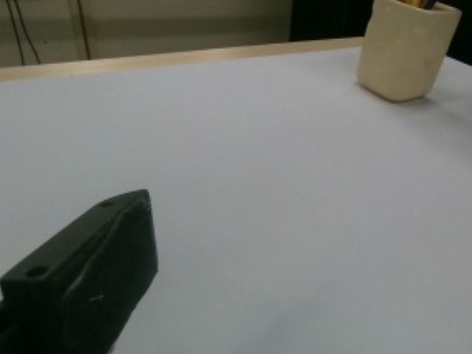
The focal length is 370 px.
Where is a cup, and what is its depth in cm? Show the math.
Pixel: (409, 46)
Endpoints: (391, 99), (417, 9)
Size in pixels = √((417 - 391)² + (99 - 9)²) = 94 px
Physical size ≈ 10.2 cm
Depth = focal length × physical size / size in pixels = 370 × 10.2 / 94 = 40.1 cm
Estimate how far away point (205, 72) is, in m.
0.44
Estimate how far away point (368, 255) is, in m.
0.24
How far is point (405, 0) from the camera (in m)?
0.44
